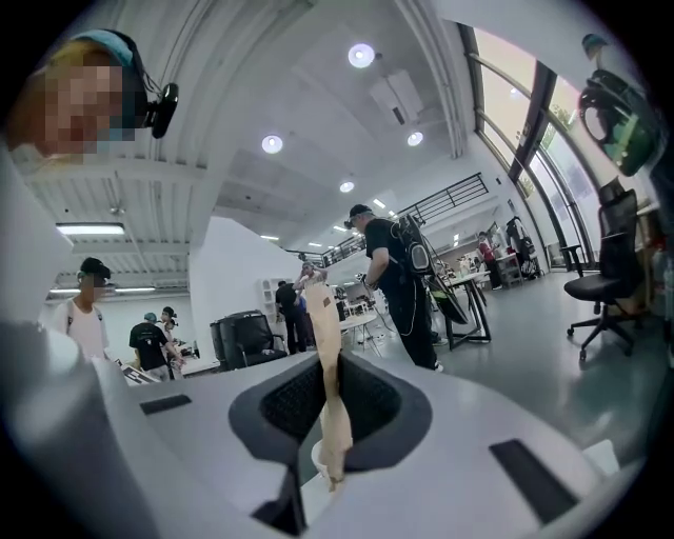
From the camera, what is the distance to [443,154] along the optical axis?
4.27 m

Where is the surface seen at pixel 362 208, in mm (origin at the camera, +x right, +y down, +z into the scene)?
(230, -576, 1317)

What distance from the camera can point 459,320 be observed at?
86.2 centimetres

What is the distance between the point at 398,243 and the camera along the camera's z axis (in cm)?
102.6

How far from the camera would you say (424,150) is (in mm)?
4258

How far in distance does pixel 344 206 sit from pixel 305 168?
270.5cm

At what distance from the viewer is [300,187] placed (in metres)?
5.92

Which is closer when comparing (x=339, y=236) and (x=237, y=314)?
(x=237, y=314)

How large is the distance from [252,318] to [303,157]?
5.25m

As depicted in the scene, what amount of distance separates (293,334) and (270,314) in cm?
92.0

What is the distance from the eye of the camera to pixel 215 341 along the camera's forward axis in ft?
7.07

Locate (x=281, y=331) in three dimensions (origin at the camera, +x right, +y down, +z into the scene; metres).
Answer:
(-1.264, 1.299, 3.476)

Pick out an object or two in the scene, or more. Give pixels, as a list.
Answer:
- toothbrush (322, 315)

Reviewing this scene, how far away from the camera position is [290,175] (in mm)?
5233

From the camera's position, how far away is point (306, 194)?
6288 mm

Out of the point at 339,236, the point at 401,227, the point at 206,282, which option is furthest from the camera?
the point at 339,236

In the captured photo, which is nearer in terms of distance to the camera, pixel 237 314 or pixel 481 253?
pixel 237 314

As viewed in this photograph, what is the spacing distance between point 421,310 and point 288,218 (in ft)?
25.60
